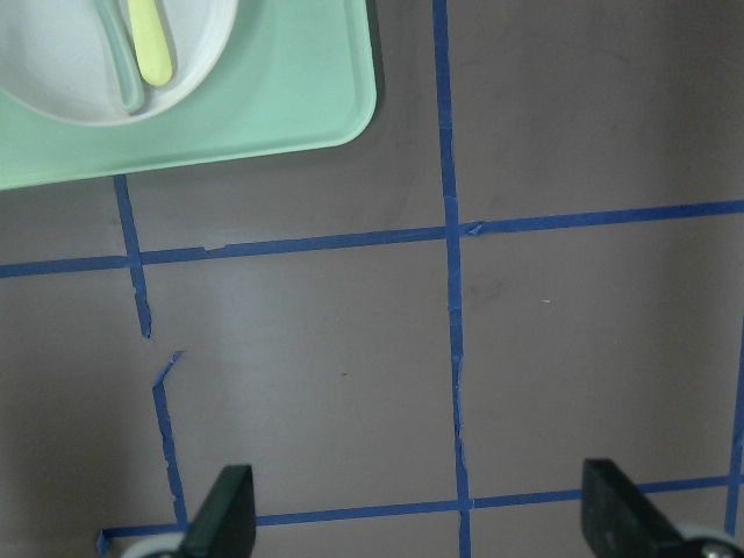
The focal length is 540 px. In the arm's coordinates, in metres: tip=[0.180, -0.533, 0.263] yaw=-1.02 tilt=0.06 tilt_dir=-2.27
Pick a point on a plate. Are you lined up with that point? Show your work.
Plate: pixel (55, 63)
Where the gripper would land: (385, 299)
Offset right in the picture: about -0.227 m
Offset up in the picture: about 0.177 m
Picture right, in the arm's axes = (cos(yaw), sin(yaw)) = (cos(-1.02), sin(-1.02)) = (0.523, -0.852)
Picture up, in the arm's axes = (-sin(yaw), cos(yaw)) = (0.852, 0.523)
Move = offset right * picture right + offset up * picture up = -0.227 * (0.523, -0.852) + 0.177 * (0.852, 0.523) = (0.032, 0.286) m
Target = tip + move = (0.180, -0.533) + (0.032, 0.286) = (0.212, -0.247) m
Length of the move = sqrt(0.032^2 + 0.286^2) = 0.288 m
Lined up (within 0.02 m)? 0.288 >= 0.02, so no
